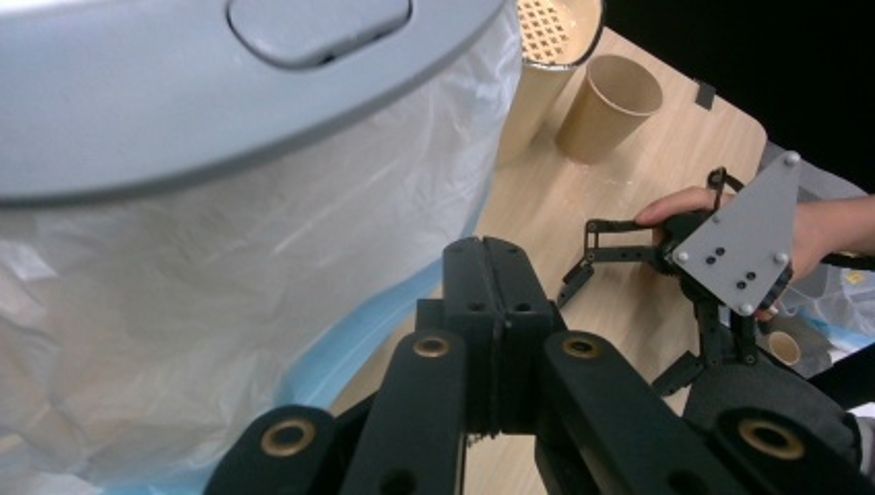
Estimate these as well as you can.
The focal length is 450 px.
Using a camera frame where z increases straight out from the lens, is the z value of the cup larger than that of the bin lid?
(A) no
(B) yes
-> (B)
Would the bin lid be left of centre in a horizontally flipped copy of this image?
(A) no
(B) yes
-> (A)
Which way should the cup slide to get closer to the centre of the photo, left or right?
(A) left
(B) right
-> (A)
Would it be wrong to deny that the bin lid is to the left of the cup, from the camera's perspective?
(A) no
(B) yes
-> (B)
